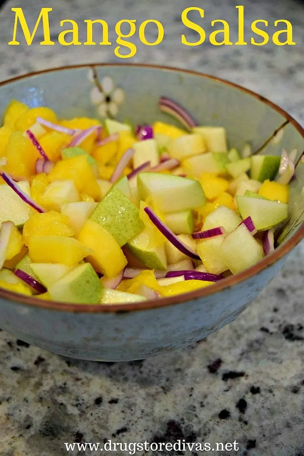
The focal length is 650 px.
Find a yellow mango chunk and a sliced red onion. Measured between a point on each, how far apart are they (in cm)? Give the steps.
Yellow mango chunk: at (57, 250), depth ≈ 24.8 cm
Sliced red onion: at (195, 275), depth ≈ 26.4 cm
Difference in the image plane ≈ 5.5 cm
Depth difference = 26.4 - 24.8 = 1.6 cm
Total distance = √(difference in the image plane² + depth difference²) = √(5.5² + 1.6²) = 5.7 cm
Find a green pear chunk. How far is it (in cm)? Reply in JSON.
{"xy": [171, 191], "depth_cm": 28.6}
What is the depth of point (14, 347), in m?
0.28
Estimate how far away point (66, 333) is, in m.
0.23
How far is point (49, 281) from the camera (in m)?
0.24
